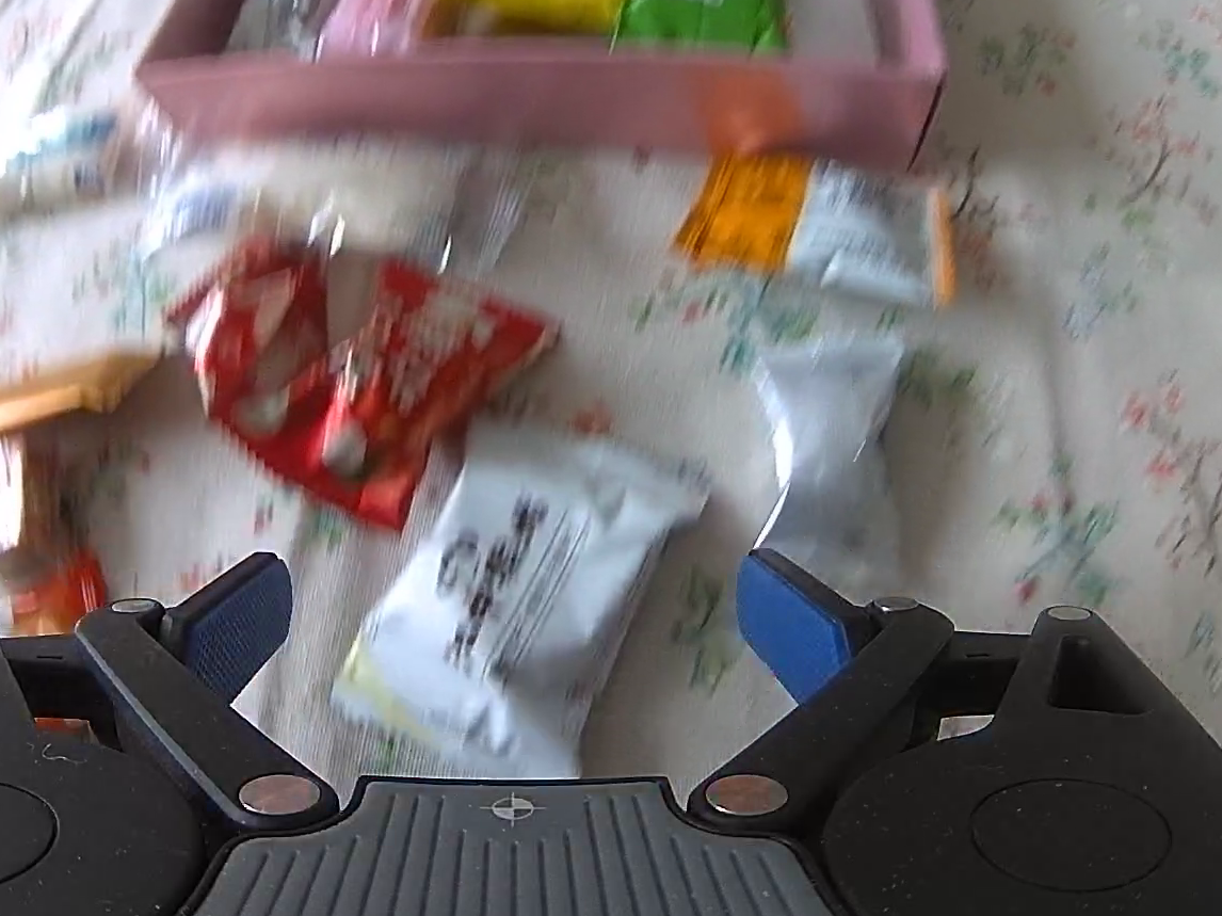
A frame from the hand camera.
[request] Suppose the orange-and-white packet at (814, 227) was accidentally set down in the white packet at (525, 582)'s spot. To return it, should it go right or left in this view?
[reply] right
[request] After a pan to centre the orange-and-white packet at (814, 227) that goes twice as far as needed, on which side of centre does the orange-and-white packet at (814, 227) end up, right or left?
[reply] left
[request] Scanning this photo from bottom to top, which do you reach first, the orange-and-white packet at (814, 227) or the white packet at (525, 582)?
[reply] the white packet
